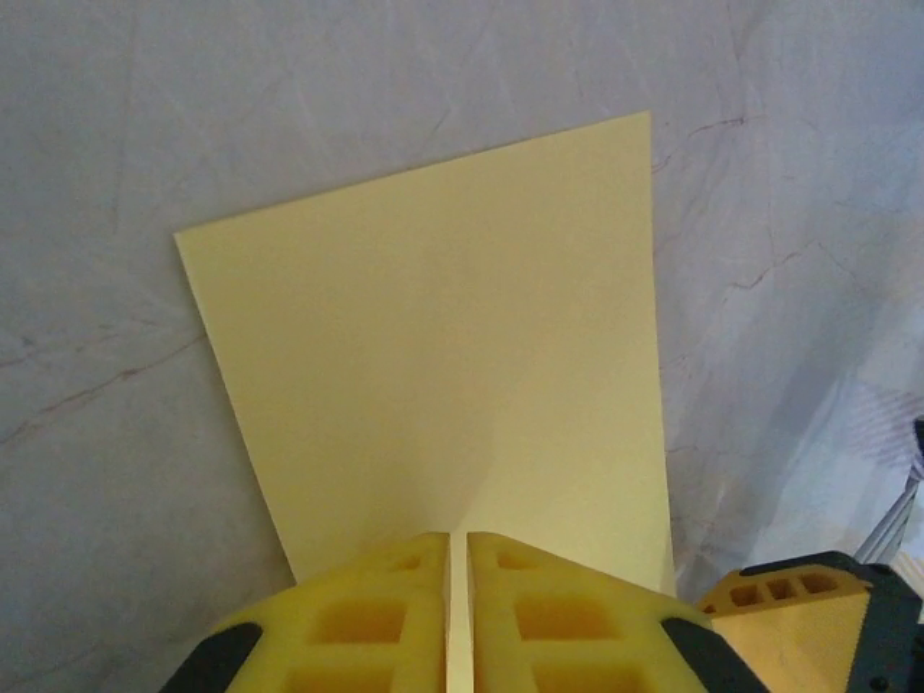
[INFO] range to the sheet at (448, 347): 4 in
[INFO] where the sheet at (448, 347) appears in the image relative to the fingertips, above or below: above
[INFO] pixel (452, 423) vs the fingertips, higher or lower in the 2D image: higher
